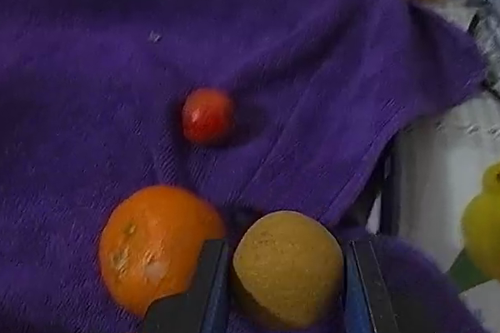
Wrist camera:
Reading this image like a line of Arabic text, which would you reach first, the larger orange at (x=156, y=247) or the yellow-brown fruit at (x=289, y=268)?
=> the yellow-brown fruit
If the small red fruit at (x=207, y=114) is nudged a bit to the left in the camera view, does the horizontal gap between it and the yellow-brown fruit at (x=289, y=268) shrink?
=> no
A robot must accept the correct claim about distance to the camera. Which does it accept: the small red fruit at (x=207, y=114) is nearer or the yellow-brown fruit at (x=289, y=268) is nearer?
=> the yellow-brown fruit is nearer
